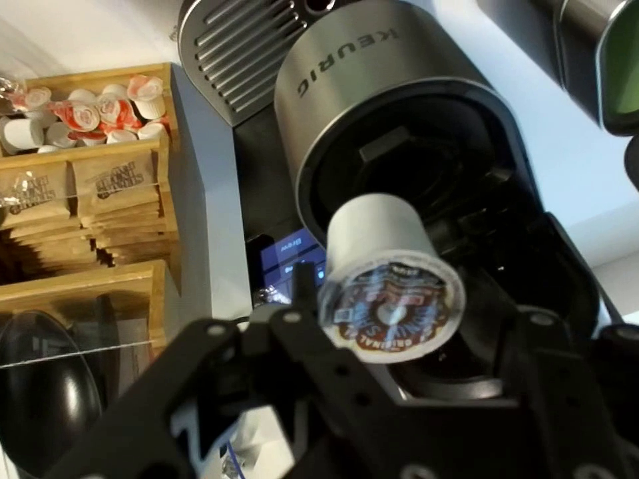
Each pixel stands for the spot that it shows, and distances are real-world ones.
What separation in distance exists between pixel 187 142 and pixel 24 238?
0.19 metres

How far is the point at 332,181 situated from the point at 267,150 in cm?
21.3

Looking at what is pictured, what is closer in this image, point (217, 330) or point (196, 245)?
point (217, 330)

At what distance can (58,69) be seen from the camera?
18.34 inches

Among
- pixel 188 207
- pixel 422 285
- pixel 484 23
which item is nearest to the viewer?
pixel 422 285

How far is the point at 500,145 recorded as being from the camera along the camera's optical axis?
0.26 m

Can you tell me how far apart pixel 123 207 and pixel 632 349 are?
340 mm

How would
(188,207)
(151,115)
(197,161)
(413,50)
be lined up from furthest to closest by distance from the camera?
(197,161)
(151,115)
(188,207)
(413,50)

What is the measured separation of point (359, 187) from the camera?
0.839 ft

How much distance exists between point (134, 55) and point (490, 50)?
0.38 meters

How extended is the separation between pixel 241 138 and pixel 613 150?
0.54 m

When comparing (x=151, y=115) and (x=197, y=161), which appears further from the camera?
(x=197, y=161)

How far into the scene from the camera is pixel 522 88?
1.955ft

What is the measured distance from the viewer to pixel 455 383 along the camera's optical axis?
0.23m

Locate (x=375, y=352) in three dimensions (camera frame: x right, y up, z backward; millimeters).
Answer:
(19, -39, -170)

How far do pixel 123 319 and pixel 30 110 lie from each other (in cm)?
26.4

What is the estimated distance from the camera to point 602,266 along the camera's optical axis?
90.7 cm

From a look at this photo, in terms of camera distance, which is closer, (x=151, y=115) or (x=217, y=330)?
(x=217, y=330)

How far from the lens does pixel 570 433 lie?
0.263ft

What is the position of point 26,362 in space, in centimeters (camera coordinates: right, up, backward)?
(-15.9, -6.7, -25.7)

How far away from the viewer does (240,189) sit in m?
0.44

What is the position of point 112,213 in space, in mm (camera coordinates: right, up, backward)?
(-163, 20, -376)

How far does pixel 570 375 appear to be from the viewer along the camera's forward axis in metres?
0.10
